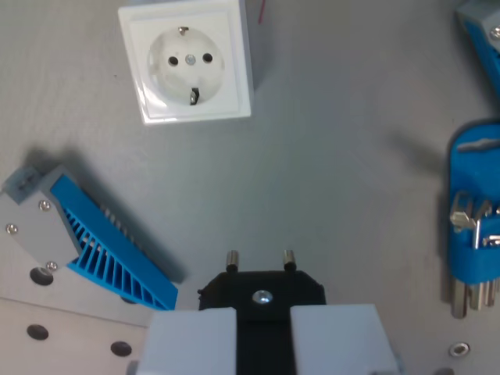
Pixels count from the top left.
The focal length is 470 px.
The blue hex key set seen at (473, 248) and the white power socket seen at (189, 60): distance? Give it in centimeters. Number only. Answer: 22.6
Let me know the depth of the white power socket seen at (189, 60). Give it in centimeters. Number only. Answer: 25.9
